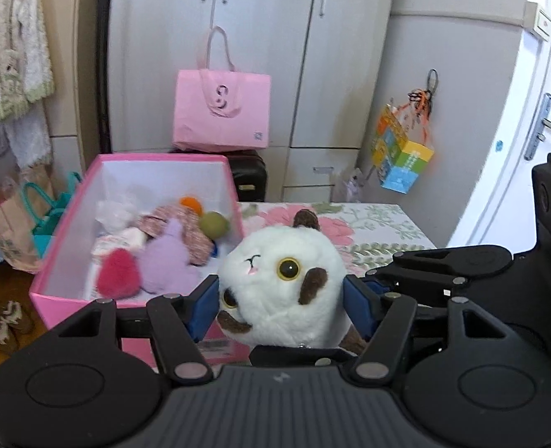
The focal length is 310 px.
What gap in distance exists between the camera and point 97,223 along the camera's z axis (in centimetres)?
39.9

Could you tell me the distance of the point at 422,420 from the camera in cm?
4.4

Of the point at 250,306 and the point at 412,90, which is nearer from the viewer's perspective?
the point at 250,306

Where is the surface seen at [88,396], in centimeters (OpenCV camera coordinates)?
(-3.8, 3.6, 4.8)

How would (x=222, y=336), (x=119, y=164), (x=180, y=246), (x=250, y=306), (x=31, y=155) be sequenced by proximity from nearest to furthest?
(x=250, y=306) → (x=222, y=336) → (x=180, y=246) → (x=119, y=164) → (x=31, y=155)

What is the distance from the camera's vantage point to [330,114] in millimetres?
1193

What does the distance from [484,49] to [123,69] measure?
113.3 centimetres

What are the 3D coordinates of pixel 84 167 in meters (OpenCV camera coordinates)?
(-0.808, -0.229, 1.110)

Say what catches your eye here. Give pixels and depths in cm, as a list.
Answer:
- pink box (68, 252): 28.8 cm
- white plush (282, 285): 13.1 cm

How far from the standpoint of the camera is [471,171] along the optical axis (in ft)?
2.448

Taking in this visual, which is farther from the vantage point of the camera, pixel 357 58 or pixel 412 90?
pixel 357 58

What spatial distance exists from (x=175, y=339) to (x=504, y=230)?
1.124m

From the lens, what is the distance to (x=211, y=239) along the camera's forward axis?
423 mm

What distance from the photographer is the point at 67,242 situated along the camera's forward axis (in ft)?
0.938

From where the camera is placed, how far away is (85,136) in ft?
3.523

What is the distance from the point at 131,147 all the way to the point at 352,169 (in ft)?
3.119

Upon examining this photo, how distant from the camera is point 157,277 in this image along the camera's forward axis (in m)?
0.343

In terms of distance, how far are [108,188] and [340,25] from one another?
3.300 feet
